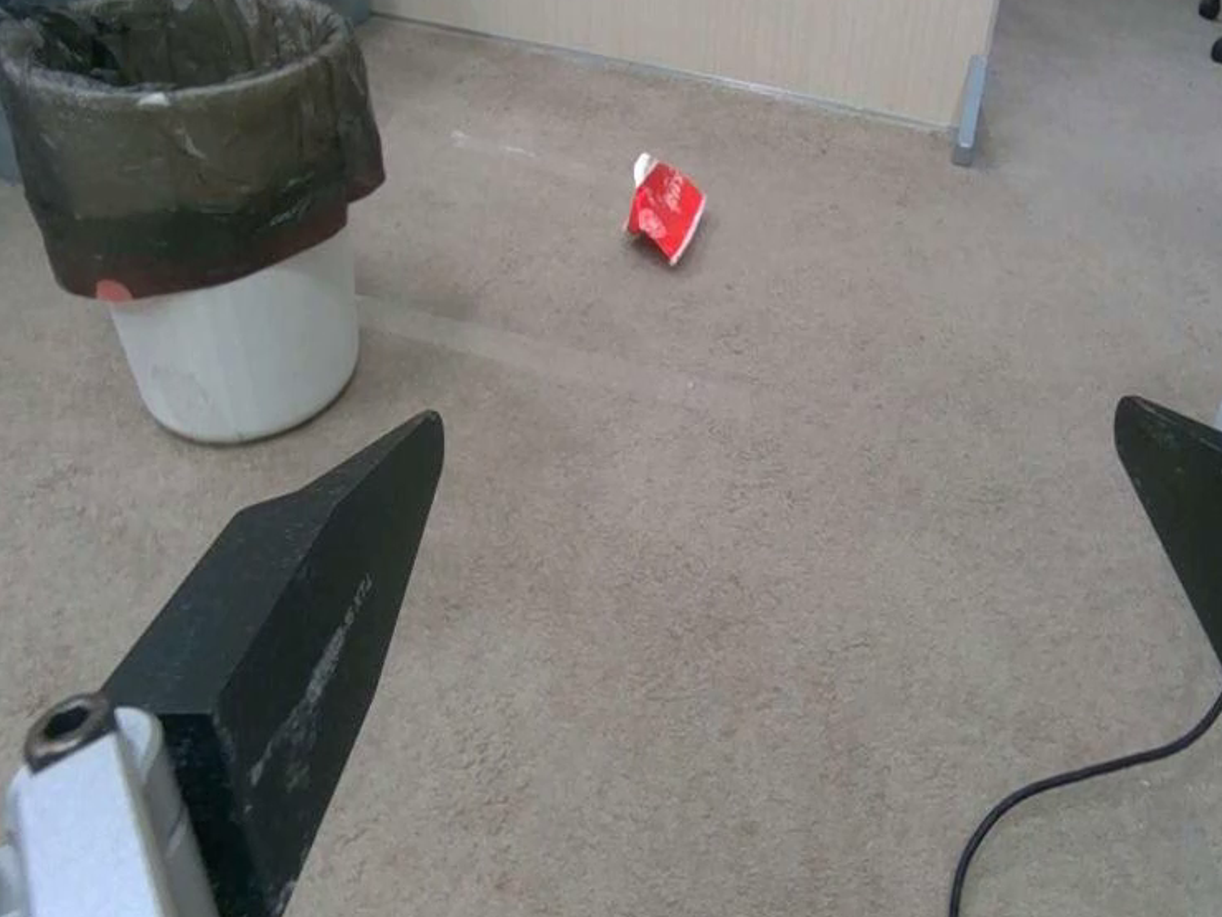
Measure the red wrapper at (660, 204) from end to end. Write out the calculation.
Actual size ≈ 9.2 cm
Opposite edges: (642, 233), (681, 174)
Apparent size = √((681 - 642)² + (233 - 174)²) = 71 px
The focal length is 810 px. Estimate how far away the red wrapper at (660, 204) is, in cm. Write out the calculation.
Depth = focal length · actual size / apparent size = 810 · 9.2 / 71 = 105.0 cm
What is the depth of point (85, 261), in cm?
63.1
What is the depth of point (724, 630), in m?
0.57
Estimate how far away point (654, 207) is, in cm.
103.8
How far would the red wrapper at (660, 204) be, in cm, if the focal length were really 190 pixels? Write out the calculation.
Depth = focal length · actual size / apparent size = 190 · 9.2 / 71 = 24.6 cm
